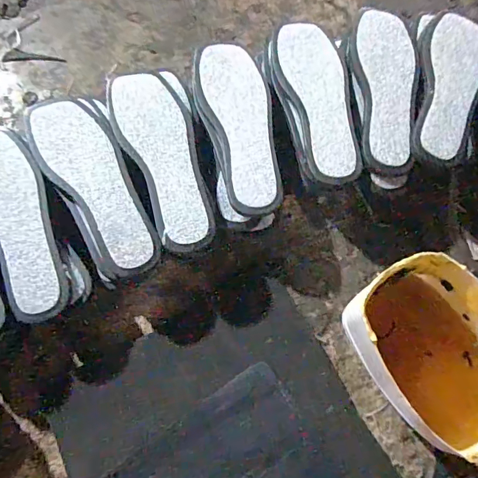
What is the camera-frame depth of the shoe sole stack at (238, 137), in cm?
55.4
